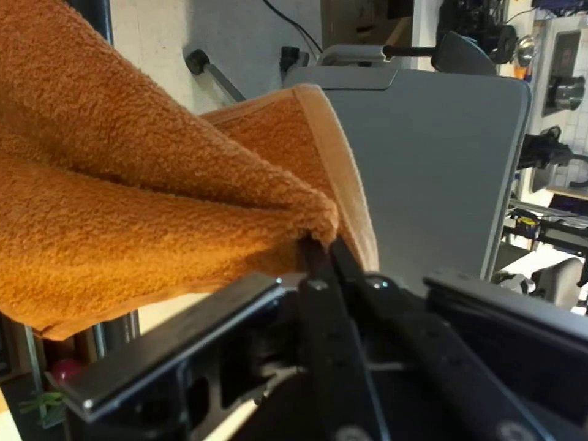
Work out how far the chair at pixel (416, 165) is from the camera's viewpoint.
888mm
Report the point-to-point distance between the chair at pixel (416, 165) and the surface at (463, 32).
498mm
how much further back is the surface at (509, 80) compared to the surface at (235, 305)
672mm
